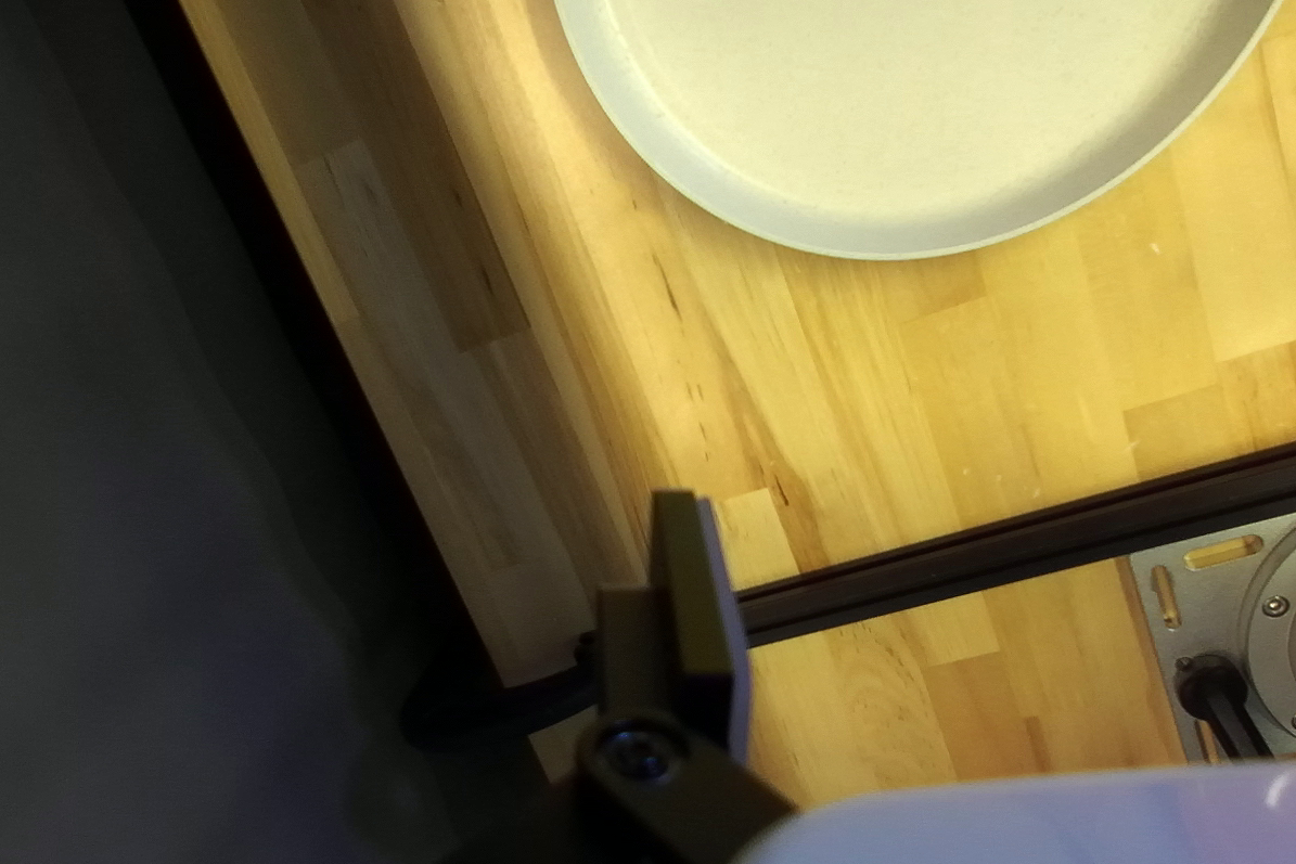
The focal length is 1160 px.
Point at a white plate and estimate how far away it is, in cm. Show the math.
Pixel: (909, 80)
Edges: (595, 94), (1216, 94)
Apparent size = 1216 − 595 = 621 px
Real size ≈ 21.4 cm
Distance from the camera = focal length × real size / apparent size = 1160 × 21.4 / 621 = 40.0 cm
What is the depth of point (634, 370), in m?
0.487
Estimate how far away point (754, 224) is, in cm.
44.2
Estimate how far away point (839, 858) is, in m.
0.075
